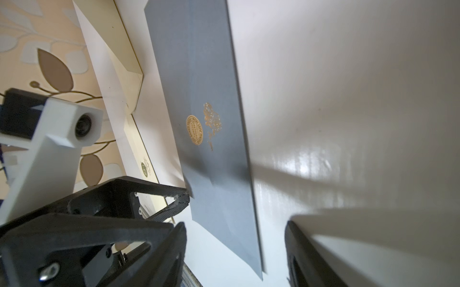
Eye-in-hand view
For alignment with the gripper, which side of the frame should the round gold seal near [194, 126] be shifted toward?
=> right
Holding the gripper in place, would the dark grey paper envelope need a rightward shift to come in line with it?
=> yep
Tell me whether the dark grey paper envelope needs to go down or up in the image to reach the round gold seal.
=> down
